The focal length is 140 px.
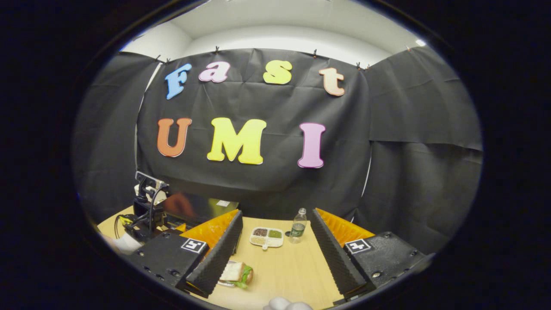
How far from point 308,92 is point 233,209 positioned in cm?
86.7

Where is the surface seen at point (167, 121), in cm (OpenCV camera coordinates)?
(-78.3, -29.3, 72.1)

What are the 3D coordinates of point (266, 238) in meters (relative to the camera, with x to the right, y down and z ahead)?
(-0.048, 0.457, 0.577)

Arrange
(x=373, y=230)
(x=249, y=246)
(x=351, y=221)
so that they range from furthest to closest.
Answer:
(x=351, y=221) → (x=373, y=230) → (x=249, y=246)

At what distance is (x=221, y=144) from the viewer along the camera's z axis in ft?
2.573

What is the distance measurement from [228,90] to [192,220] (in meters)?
0.842

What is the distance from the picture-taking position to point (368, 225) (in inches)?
26.01

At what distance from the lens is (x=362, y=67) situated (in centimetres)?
78.5

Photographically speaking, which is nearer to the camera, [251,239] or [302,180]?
[251,239]

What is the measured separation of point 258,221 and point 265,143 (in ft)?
1.765

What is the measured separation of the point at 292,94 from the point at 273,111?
0.598 feet

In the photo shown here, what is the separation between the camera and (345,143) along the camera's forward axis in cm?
81.4

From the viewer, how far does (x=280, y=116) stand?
797mm

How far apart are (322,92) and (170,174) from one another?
48.25 inches

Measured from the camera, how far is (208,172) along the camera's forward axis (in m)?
0.780

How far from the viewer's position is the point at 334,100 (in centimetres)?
79.8

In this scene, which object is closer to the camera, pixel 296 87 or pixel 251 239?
pixel 251 239

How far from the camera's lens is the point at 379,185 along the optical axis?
2.225ft

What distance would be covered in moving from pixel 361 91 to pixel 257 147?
3.018 ft

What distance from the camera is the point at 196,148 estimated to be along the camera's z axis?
762 millimetres

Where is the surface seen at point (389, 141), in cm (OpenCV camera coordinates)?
(69.4, -10.9, 62.2)

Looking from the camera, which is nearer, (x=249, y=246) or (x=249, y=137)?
(x=249, y=246)

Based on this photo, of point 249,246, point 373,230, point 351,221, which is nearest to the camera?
point 249,246
